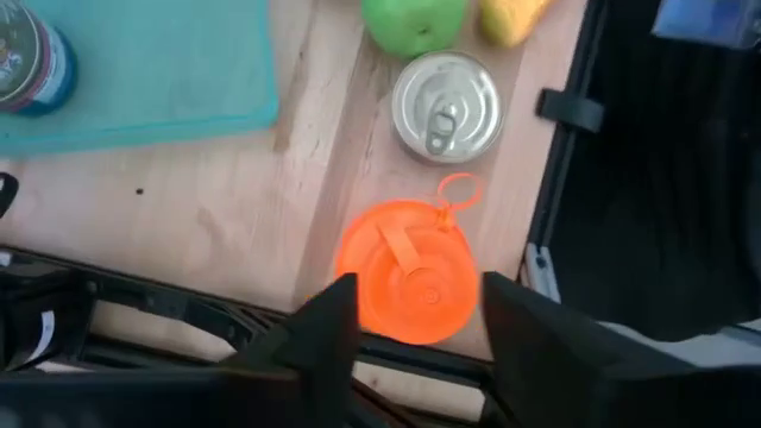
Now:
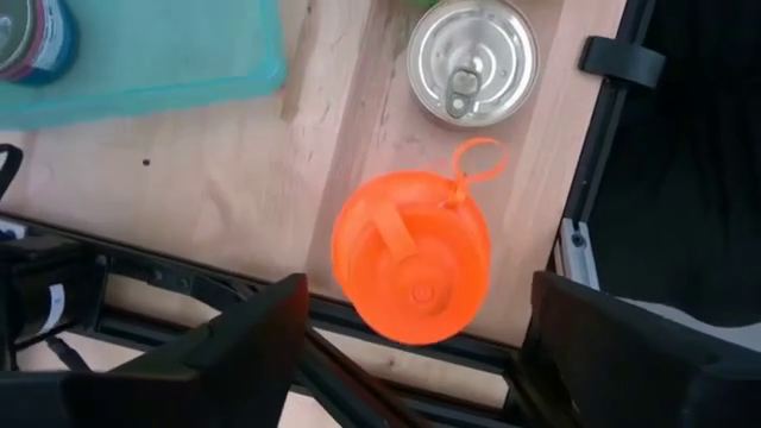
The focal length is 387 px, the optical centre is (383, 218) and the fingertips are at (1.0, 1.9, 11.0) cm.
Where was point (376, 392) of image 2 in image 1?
[373, 399]
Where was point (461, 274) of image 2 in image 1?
[458, 284]
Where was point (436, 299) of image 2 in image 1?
[441, 303]
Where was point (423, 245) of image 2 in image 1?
[427, 260]
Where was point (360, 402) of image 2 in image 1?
[361, 407]
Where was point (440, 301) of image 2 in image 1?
[443, 306]
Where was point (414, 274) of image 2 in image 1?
[422, 283]
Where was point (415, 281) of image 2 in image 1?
[424, 289]
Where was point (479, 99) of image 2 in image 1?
[455, 139]
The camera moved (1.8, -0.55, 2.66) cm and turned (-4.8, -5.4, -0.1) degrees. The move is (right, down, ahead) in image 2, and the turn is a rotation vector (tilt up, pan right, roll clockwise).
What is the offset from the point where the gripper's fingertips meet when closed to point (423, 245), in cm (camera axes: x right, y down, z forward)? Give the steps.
In image 1: (427, 260)
Lens distortion: small
Without the rotation = (427, 260) rotated by (4.8, 5.4, 0.1) degrees = (464, 228)
Shift in x = 464 - 423 = 41 px
Pixels from centre = 464 - 383 = 81 px
Depth = (focal length × move right - pixels from centre × move ahead) / shift = (387 × 1.8 - 81 × 2.66) / 41 = (696.6 - 215.46) / 41 = 481.14 / 41 = 11.7 cm
Right of the camera = (x - centre x) × depth / focal length = (423 - 383) × 11.7 / 387 = 1.2 cm
Down from the camera = (y - centre y) × depth / focal length = (245 - 218) × 11.7 / 387 = 0.8 cm
Offset = (right, down, depth) - fingertips = (1.2, 0.8, 11.7) - (1.0, 1.9, 11.0) = (0.2, -1.1, 0.7) cm
If I closed now, would that point be between the fingertips? maybe
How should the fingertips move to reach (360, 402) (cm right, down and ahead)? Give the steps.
In image 1: (361, 407)
Lens distortion: small
Without the rotation = (361, 407) rotated by (4.8, 5.4, 0.1) degrees = (397, 368)
Shift in x = 397 - 360 = 37 px
Pixels from centre = 397 - 383 = 14 px
Depth = (focal length × move right - pixels from centre × move ahead) / shift = (387 × 1.8 - 14 × 2.66) / 37 = (696.6 - 37.24) / 37 = 659.36 / 37 = 17.8 cm
Right of the camera = (x - centre x) × depth / focal length = (360 - 383) × 17.8 / 387 = -1.1 cm
Down from the camera = (y - centre y) × depth / focal length = (402 - 218) × 17.8 / 387 = 8.5 cm
Offset = (right, down, depth) - fingertips = (-1.1, 8.5, 17.8) - (1.0, 1.9, 11.0) = (-2.1, 6.6, 6.8) cm
If I closed now, would that point be between the fingertips? no
